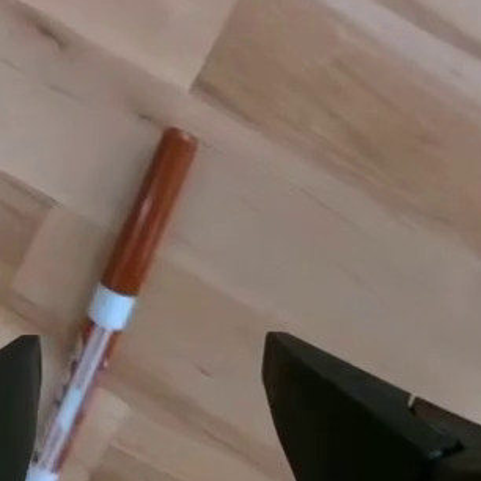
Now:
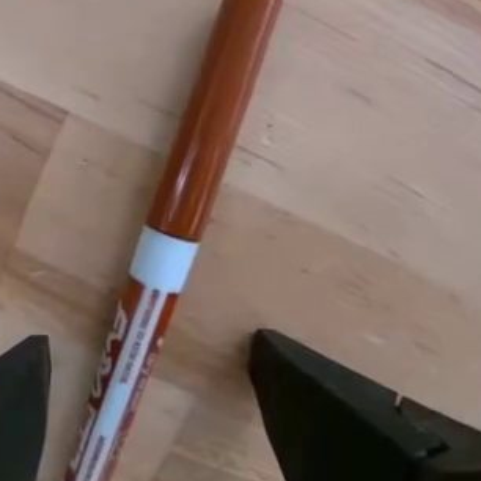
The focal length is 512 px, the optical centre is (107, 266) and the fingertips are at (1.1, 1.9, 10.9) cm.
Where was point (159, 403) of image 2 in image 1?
[104, 407]
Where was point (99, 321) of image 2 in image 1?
[65, 345]
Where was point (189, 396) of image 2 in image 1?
[125, 405]
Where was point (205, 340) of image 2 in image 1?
[140, 365]
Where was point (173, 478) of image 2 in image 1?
[112, 465]
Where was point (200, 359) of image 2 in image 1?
[136, 378]
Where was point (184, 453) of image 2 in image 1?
[120, 447]
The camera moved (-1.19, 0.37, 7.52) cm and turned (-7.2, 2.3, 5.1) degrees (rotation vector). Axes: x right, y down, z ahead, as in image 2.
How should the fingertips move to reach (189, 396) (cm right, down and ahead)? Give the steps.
In image 1: (125, 405)
Lens distortion: small
Corrected for the turn = (125, 405) rotated by (7.2, -2.3, -5.1) degrees = (113, 337)
Shift in x = 113 − 189 = -76 px
Pixels from centre = 113 − 107 = 6 px
Depth = (focal length × move right − pixels from centre × move ahead) ÷ shift = (512 × (-1.19) − 6 × 7.52) ÷ (-76) = (-609.28 − 45.12) ÷ (-76) = -654.4 ÷ (-76) = 8.6 cm
Right of the camera = (x − centre x) × depth ÷ focal length = (189 − 107) × 8.6 ÷ 512 = 1.4 cm
Down from the camera = (y − centre y) × depth ÷ focal length = (396 − 266) × 8.6 ÷ 512 = 2.2 cm
Offset = (right, down, depth) − fingertips = (1.4, 2.2, 8.6) − (1.1, 1.9, 10.9) = (0.3, 0.3, -2.3) cm
Would the fingertips close on that exact spot? yes
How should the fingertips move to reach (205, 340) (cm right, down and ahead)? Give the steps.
In image 1: (140, 365)
Lens distortion: small
Corrected for the turn = (140, 365) rotated by (7.2, -2.3, -5.1) degrees = (125, 297)
Shift in x = 125 − 205 = -80 px
Pixels from centre = 125 − 107 = 18 px
Depth = (focal length × move right − pixels from centre × move ahead) ÷ shift = (512 × (-1.19) − 18 × 7.52) ÷ (-80) = (-609.28 − 135.36) ÷ (-80) = -744.64 ÷ (-80) = 9.3 cm
Right of the camera = (x − centre x) × depth ÷ focal length = (205 − 107) × 9.3 ÷ 512 = 1.8 cm
Down from the camera = (y − centre y) × depth ÷ focal length = (340 − 266) × 9.3 ÷ 512 = 1.3 cm
Offset = (right, down, depth) − fingertips = (1.8, 1.3, 9.3) − (1.1, 1.9, 10.9) = (0.7, -0.6, -1.6) cm
Would the fingertips close on that exact spot? maybe
